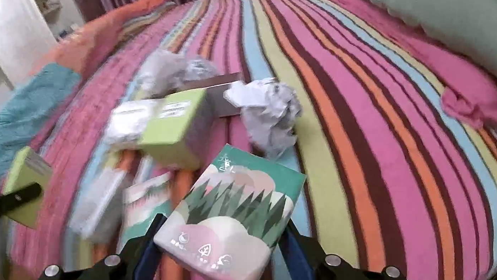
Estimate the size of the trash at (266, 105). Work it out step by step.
Actual span ≈ 7.2 cm
Endpoints: (251, 82), (291, 145)
Apparent span = √((291 - 251)² + (145 - 82)²) = 75 px
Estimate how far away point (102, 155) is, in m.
0.312
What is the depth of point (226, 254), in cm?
8.3
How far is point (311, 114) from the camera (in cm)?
24.2
